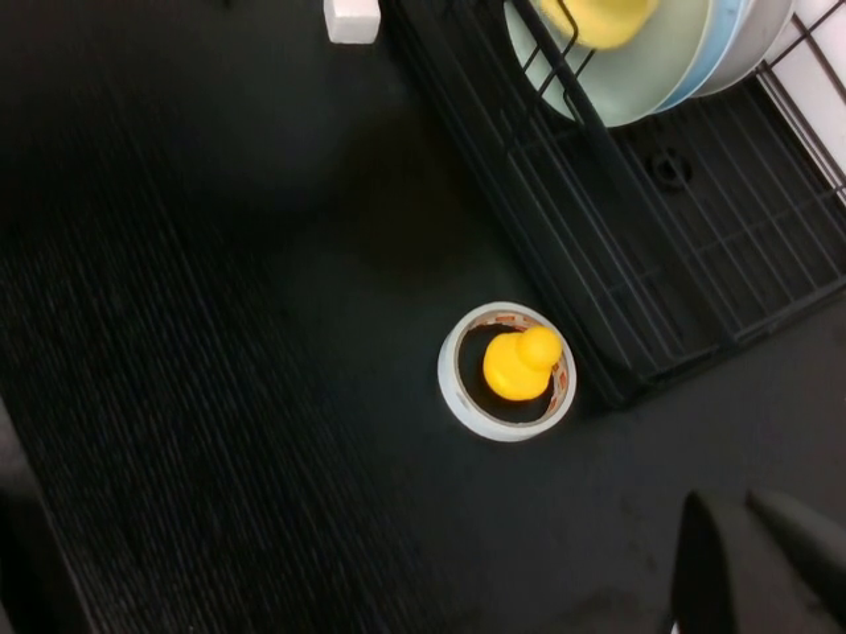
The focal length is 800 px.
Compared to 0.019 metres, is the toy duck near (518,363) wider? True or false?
True

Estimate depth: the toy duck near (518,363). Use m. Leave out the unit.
0.52

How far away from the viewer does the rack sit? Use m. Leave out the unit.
0.47

